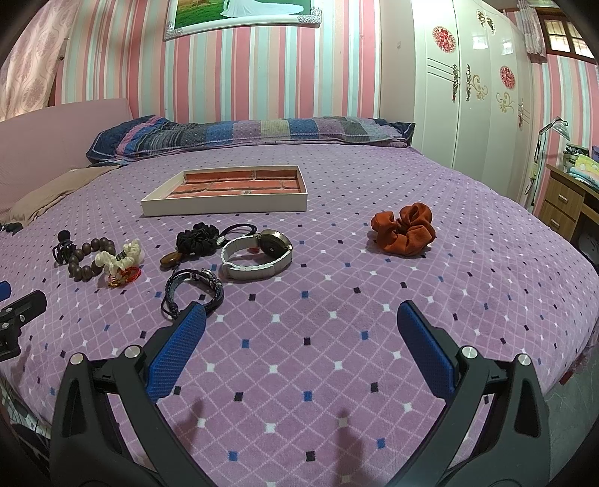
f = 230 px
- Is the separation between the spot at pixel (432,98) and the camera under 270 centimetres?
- Yep.
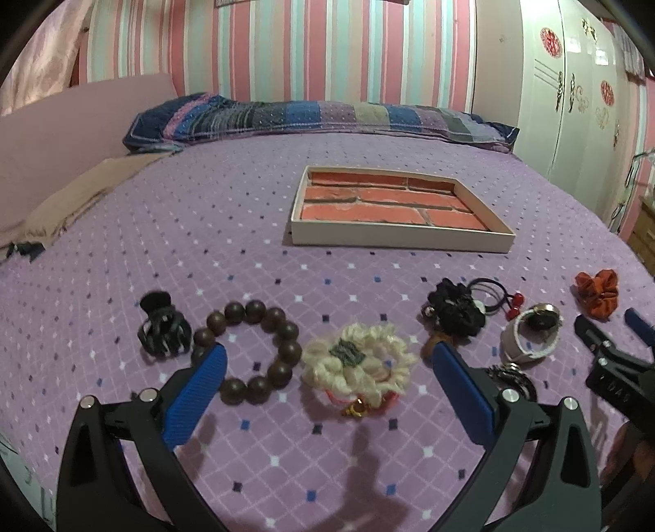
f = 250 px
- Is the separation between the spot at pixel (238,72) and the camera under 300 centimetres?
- Yep.
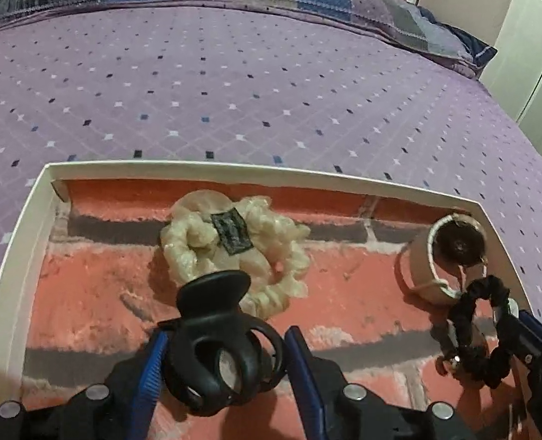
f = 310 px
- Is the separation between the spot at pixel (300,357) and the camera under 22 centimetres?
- Yep.
